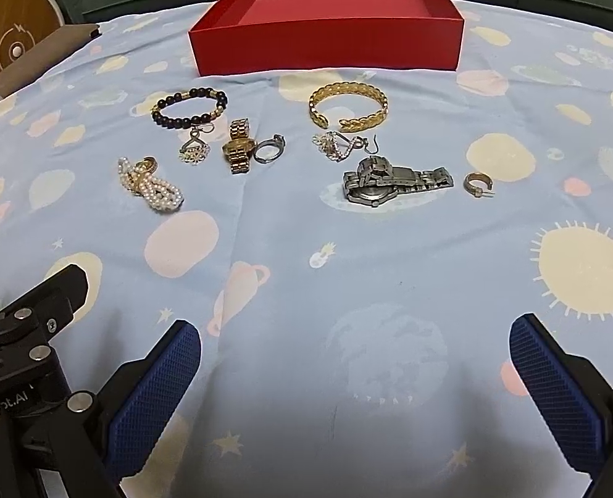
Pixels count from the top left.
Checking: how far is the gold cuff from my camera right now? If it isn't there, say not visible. 27.0 centimetres
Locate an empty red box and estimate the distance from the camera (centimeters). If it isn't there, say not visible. 326,45, 28.6 centimetres
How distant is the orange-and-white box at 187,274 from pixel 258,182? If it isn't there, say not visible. not visible
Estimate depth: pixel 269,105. 28.3 centimetres
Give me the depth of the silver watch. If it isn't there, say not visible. 20.9 centimetres
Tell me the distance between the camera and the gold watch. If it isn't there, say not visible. 24.4 centimetres
